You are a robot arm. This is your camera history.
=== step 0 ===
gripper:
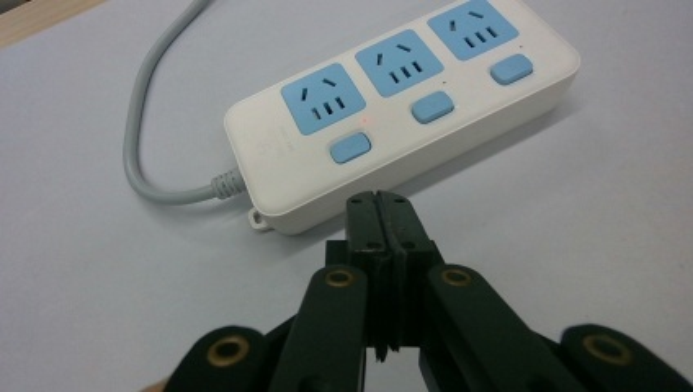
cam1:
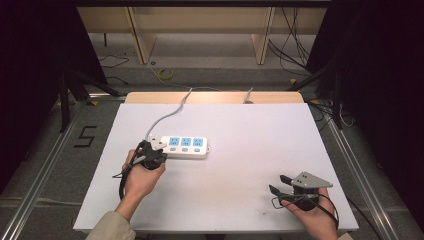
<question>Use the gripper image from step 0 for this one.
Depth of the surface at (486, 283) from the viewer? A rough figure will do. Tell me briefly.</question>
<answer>7cm or so.</answer>
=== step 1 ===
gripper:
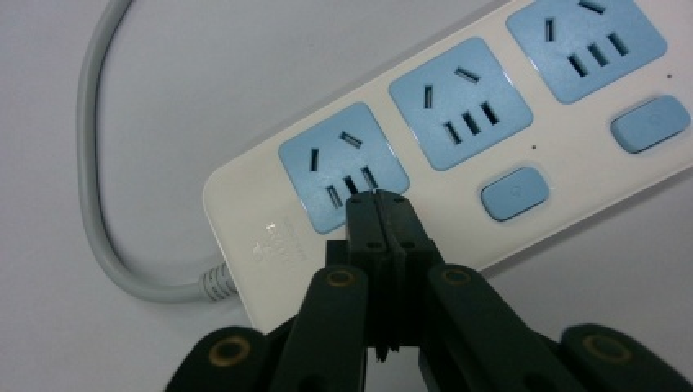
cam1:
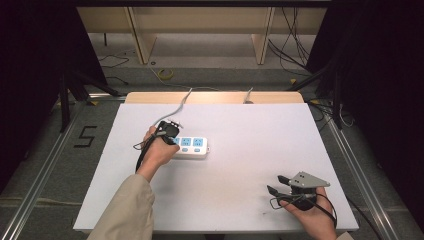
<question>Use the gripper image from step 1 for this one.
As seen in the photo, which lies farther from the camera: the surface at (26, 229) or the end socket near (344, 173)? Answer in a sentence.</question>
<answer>The surface at (26, 229) is the more distant one.</answer>
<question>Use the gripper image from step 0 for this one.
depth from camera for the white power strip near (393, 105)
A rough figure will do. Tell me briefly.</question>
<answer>About 17cm.</answer>
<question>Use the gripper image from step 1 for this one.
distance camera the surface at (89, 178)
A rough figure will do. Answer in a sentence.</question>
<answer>I'd say 17cm.</answer>
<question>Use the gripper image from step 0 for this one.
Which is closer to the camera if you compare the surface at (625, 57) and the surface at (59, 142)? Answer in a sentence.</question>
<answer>The surface at (625, 57) is closer to the camera.</answer>
